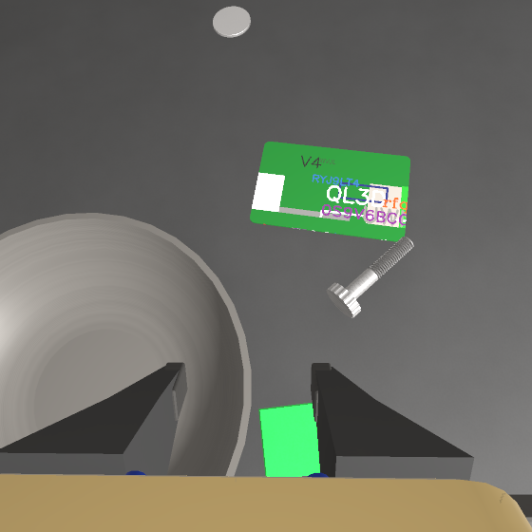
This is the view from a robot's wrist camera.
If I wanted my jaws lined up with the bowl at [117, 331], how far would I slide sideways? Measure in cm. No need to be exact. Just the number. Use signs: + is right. -7
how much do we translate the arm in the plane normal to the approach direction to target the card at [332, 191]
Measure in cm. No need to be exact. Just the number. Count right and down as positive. (4, -3)
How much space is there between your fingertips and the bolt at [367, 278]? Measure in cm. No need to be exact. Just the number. 10
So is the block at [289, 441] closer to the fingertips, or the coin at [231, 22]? block
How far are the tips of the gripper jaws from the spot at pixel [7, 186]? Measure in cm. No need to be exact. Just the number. 21
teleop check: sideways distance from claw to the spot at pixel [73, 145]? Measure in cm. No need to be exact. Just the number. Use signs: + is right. -12
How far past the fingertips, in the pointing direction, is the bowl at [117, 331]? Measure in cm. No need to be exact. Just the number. 8
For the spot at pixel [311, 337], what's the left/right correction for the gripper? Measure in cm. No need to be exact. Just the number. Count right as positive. 3
